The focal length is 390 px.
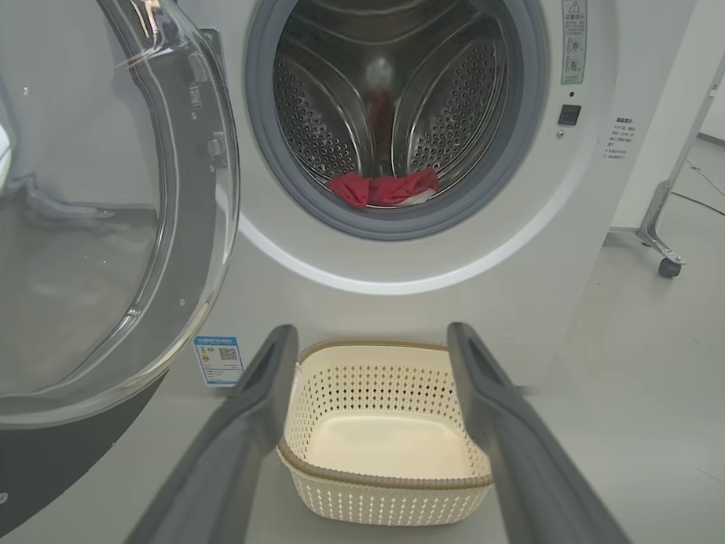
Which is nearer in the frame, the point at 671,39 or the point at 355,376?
the point at 671,39

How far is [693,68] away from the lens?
2.977ft

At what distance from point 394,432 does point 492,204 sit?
36.2 cm

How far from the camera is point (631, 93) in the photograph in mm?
404

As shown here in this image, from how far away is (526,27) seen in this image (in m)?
0.384

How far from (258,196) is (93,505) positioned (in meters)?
0.407

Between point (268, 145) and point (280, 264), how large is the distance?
14.9cm

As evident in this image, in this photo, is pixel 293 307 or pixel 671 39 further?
pixel 293 307

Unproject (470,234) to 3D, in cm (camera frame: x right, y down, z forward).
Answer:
(14.3, -4.9, 50.8)

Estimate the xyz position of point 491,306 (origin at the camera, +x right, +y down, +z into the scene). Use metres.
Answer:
(0.190, 0.050, 0.561)

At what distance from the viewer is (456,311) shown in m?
0.565

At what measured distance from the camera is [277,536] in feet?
1.441

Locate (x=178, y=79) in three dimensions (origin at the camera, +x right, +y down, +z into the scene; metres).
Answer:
(-0.125, -0.131, 0.265)

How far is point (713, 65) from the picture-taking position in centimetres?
90.4

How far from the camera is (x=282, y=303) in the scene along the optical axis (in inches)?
21.50

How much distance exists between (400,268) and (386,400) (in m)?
0.219

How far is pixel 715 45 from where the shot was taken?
87.9 centimetres

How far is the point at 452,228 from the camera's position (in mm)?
505

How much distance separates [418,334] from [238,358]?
0.918 feet

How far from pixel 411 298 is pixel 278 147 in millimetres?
267

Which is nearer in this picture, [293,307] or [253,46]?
[253,46]
